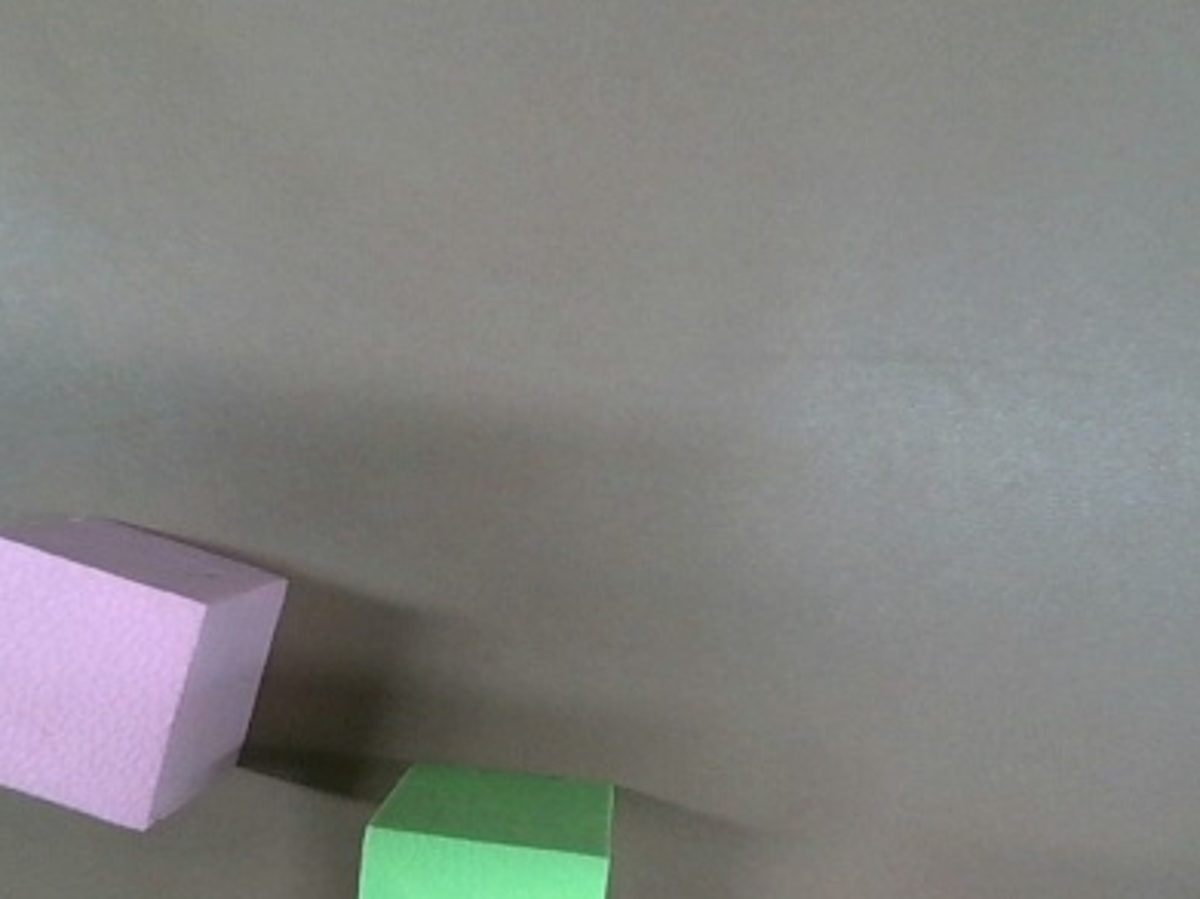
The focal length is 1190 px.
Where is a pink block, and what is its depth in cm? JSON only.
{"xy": [108, 645], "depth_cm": 28.3}
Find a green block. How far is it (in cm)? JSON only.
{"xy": [483, 891], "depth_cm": 29.2}
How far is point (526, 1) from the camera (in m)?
0.315
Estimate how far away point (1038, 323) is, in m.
0.320
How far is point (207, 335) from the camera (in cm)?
33.3
